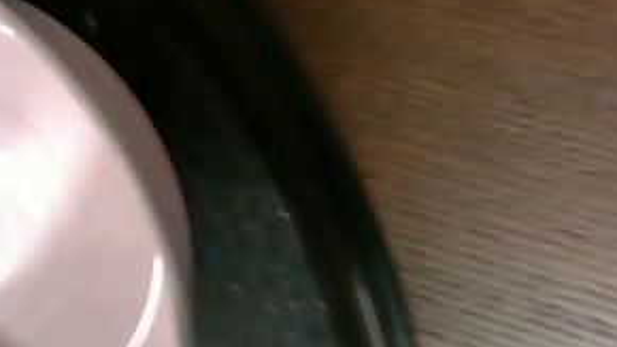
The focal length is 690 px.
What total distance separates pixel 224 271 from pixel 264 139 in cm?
2.8

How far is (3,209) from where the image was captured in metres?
0.13

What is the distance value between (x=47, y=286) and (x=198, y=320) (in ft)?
0.10

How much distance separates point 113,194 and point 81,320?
0.03 metres

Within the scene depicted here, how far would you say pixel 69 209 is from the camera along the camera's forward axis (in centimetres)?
13.1

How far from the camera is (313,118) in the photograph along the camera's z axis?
13.0 cm

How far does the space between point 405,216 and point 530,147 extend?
2.6 centimetres

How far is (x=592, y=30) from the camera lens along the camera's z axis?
0.411ft

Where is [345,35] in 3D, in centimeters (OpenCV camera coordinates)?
(0.6, -2.5, 12.7)

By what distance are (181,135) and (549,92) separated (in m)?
0.07

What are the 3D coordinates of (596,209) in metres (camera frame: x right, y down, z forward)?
(0.051, 0.006, 0.133)

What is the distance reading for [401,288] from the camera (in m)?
0.14

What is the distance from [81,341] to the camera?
13.9 centimetres

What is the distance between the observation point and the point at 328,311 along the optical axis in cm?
13.7

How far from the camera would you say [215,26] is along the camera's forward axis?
12.3cm

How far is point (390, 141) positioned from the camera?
0.13 m

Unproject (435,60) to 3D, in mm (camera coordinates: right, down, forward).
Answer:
(22, -20, 128)

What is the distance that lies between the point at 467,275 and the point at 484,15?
1.92 inches
